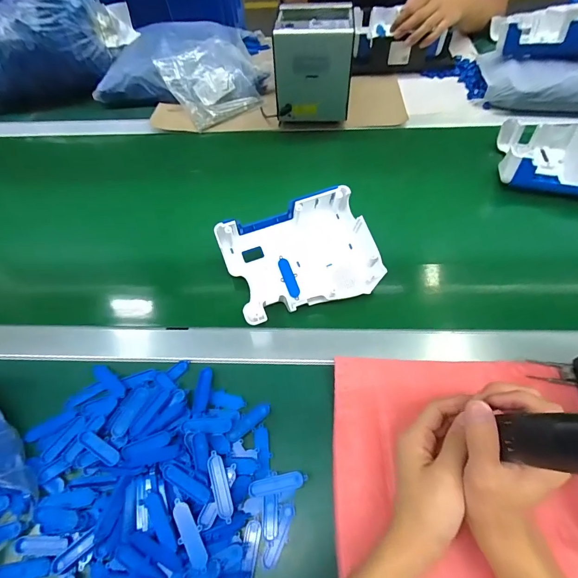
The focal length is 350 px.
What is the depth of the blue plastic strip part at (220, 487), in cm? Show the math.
Opposite edges: (213, 451), (227, 523)
True span ~ 6.8 cm
Span in the image = sqrt((227 - 213)**2 + (523 - 451)**2) = 73 px
Depth = focal length * true span / span in the image = 350 * 6.8 / 73 = 32.6 cm
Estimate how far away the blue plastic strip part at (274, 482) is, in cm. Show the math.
Opposite edges: (249, 490), (306, 479)
True span ~ 5.7 cm
Span in the image = sqrt((306 - 249)**2 + (490 - 479)**2) = 58 px
Depth = focal length * true span / span in the image = 350 * 5.7 / 58 = 34.4 cm
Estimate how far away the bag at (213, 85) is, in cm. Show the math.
Opposite edges: (169, 91), (249, 55)
True span ~ 16.8 cm
Span in the image = sqrt((249 - 169)**2 + (91 - 55)**2) = 88 px
Depth = focal length * true span / span in the image = 350 * 16.8 / 88 = 66.8 cm
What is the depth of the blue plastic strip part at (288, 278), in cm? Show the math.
Opposite edges: (280, 258), (297, 298)
True span ~ 5.7 cm
Span in the image = sqrt((297 - 280)**2 + (298 - 258)**2) = 43 px
Depth = focal length * true span / span in the image = 350 * 5.7 / 43 = 46.4 cm
